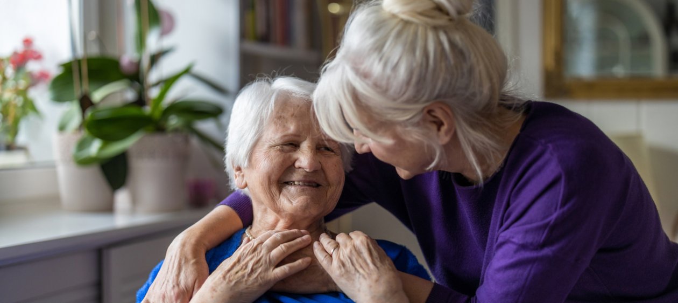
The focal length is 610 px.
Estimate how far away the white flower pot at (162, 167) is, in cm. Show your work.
Edges: (157, 133), (157, 212)
Actual size ≈ 26.2 cm
Size in pixels = 212 − 133 = 79 px
Depth = focal length × actual size / size in pixels = 610 × 26.2 / 79 = 202.3 cm
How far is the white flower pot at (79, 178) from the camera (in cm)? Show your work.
Edges: (77, 131), (88, 211)
Actual size ≈ 26.6 cm
Size in pixels = √((88 − 77)² + (211 − 131)²) = 81 px
Depth = focal length × actual size / size in pixels = 610 × 26.6 / 81 = 200.3 cm
